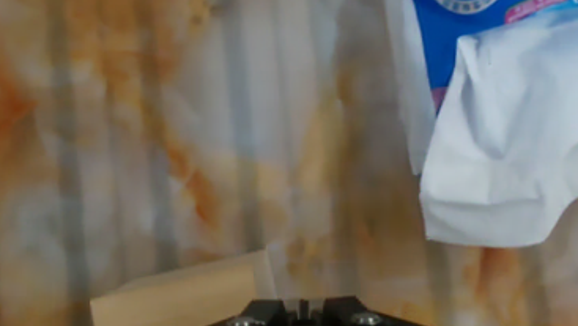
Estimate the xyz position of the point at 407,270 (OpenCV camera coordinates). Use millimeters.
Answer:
(52, 47, 317)

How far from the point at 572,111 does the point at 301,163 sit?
118 mm

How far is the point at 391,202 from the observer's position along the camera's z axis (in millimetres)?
318

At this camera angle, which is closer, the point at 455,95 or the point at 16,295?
the point at 455,95

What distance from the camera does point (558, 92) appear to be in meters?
0.262

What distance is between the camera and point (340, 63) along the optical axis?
0.321 m

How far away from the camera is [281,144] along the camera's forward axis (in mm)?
322

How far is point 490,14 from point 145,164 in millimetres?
164

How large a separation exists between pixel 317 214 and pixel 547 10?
0.428 feet

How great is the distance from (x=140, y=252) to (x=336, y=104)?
0.362ft

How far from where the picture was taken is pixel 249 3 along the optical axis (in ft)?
1.067

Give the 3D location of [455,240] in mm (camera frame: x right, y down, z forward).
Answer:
(68, 31, 288)

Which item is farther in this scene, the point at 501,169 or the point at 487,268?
the point at 487,268

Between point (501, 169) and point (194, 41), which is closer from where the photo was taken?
point (501, 169)

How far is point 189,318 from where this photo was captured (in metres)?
0.253

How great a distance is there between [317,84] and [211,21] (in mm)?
57

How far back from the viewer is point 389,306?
317 millimetres

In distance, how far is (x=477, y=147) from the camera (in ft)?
0.906

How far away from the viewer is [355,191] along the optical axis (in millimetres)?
319

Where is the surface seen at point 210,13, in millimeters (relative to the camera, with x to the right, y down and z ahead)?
(-36, -69, 326)

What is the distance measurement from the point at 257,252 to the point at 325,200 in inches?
1.60
